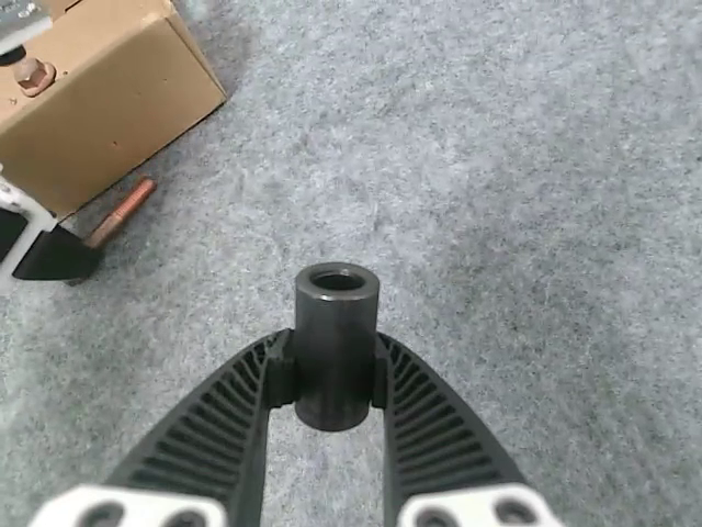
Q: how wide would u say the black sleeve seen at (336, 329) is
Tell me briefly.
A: 0.8 in
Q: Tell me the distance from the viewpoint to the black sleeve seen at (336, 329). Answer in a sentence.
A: It's about 4.6 in away.
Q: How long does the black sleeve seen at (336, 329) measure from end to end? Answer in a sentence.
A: I make the black sleeve seen at (336, 329) about 1.7 in.
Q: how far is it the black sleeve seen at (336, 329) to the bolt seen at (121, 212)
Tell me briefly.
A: 8.6 in
